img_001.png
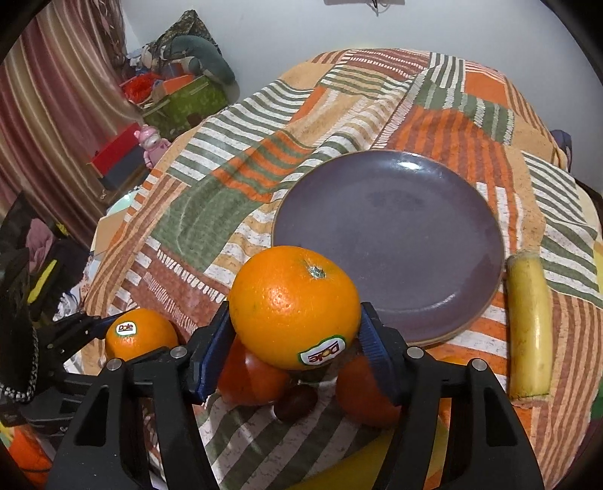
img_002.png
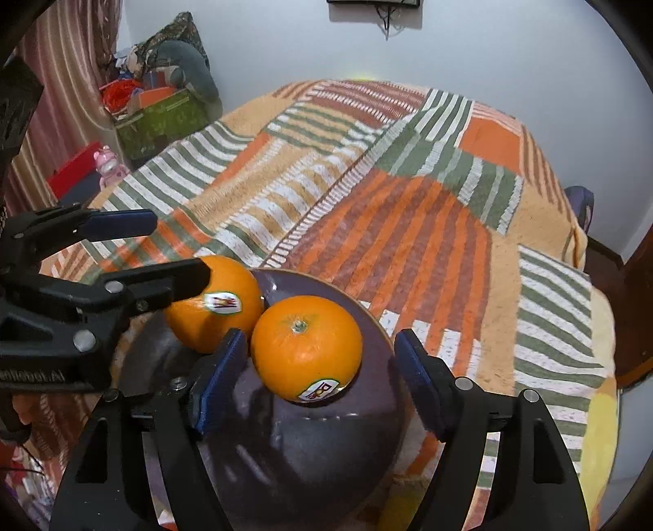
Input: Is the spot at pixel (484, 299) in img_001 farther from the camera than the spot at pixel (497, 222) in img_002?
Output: No.
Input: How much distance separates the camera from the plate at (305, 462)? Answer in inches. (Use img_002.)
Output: Roughly 4.5 inches.
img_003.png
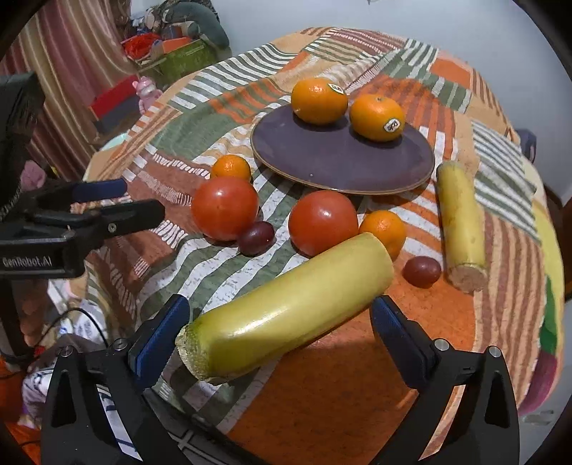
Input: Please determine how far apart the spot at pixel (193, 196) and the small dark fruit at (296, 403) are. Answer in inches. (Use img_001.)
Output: Roughly 9.2 inches.
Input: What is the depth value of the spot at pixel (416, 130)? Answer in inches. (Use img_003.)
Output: Roughly 7.9 inches.
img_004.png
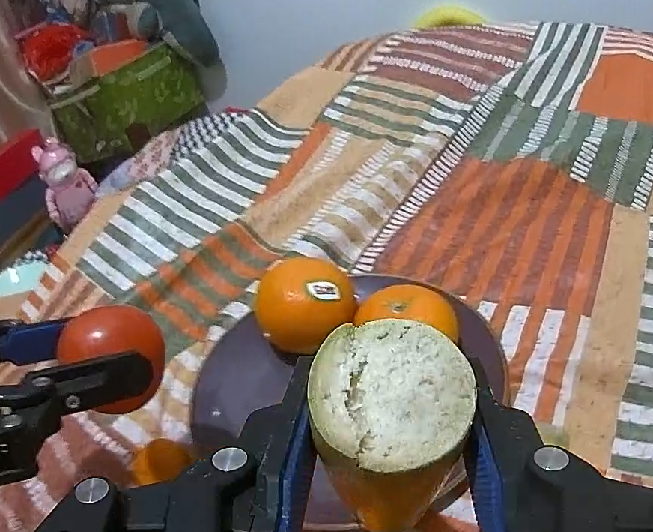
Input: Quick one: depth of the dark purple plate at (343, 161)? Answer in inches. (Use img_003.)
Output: Roughly 7.7 inches.
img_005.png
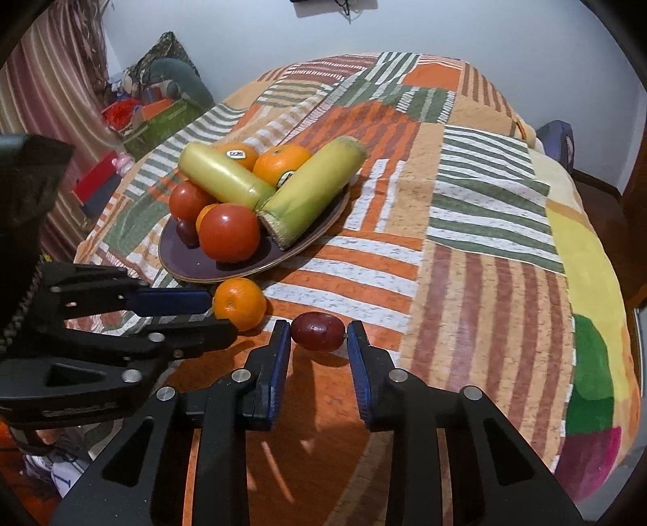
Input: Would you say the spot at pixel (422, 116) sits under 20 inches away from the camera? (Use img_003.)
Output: Yes.
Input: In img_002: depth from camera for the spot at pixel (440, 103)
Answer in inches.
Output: Roughly 15.1 inches.
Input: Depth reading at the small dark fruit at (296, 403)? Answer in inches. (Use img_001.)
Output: Roughly 4.2 inches.
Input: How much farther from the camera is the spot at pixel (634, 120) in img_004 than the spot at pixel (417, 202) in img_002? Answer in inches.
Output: 6.1 inches.
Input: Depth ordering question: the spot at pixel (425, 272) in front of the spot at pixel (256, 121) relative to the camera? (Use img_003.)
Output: Yes.
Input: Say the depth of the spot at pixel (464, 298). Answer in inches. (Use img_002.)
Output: Roughly 6.9 inches.
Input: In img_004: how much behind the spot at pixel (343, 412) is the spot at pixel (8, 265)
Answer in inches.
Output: Roughly 32.6 inches.
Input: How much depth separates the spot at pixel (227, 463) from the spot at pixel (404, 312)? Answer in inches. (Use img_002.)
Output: Roughly 2.5 inches.
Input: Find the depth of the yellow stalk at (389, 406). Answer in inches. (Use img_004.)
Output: Roughly 3.5 inches.
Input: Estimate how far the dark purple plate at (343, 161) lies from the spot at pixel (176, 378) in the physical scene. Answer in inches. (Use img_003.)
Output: Roughly 8.6 inches.
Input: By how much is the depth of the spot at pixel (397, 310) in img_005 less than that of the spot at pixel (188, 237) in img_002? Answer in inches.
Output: 3.9 inches.
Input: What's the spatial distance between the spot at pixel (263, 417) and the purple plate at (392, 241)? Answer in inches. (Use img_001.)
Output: Roughly 6.1 inches.
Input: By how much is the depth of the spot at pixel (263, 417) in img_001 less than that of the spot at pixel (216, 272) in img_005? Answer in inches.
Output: 2.5 inches.
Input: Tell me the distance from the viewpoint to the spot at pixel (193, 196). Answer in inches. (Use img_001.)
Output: Roughly 9.7 inches.
